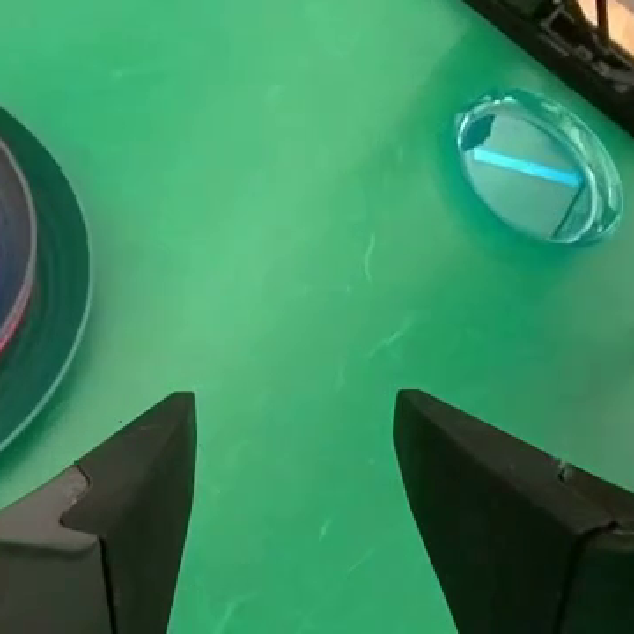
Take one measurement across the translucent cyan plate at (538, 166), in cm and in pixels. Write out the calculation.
Actual size ≈ 15.2 cm
Edge pixels: (474, 104), (605, 235)
Size in the image = √((605 - 474)² + (235 - 104)²) = 185 px
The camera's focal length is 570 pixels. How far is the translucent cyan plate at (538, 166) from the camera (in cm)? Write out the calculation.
Depth = focal length · actual size / size in the image = 570 · 15.2 / 185 = 46.8 cm
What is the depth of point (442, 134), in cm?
45.9
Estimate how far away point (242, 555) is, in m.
0.294
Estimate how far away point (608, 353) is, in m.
0.417
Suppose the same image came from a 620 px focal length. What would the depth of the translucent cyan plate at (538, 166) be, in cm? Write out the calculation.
Depth = focal length · actual size / size in the image = 620 · 15.2 / 185 = 50.9 cm
